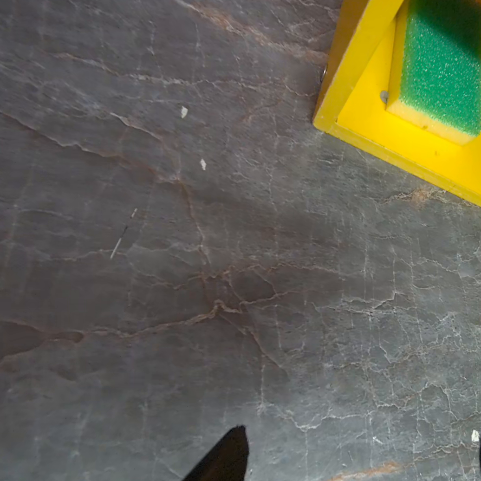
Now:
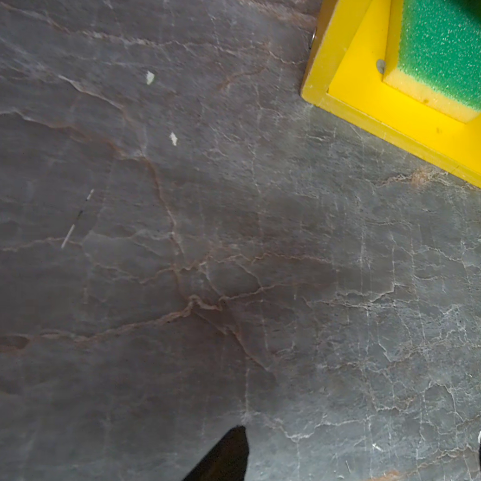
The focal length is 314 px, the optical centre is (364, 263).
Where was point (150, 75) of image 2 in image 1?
[184, 110]
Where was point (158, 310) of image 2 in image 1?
[188, 312]
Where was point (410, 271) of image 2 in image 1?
[409, 281]
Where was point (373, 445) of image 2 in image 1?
[373, 438]
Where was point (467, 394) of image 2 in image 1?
[461, 395]
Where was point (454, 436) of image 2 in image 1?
[449, 433]
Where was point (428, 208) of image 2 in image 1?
[426, 223]
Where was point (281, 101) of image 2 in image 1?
[295, 129]
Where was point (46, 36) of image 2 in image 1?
[101, 80]
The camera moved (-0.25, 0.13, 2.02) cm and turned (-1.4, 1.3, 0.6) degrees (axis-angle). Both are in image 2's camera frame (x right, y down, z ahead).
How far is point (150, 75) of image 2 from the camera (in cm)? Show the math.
Same point in image 1: (184, 110)
Lens distortion: small, but non-square pixels can throw off triangulation
Depth: about 14.8 cm
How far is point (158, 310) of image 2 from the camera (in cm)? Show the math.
Same point in image 1: (188, 312)
Lens distortion: small
With the camera's turn undone = (188, 312) rotated by (1.4, -1.3, -0.6) degrees = (180, 307)
Disparity in x = 180 - 158 = 22 px
Pixels from centre = 180 - 364 = -184 px
Depth = (focal length * move right - pixels from centre * move ahead) / disparity = (314 * (-0.25) - (-184) * 2.02) / 22 = (-78.5 - (-371.68)) / 22 = 293.18 / 22 = 13.3 cm
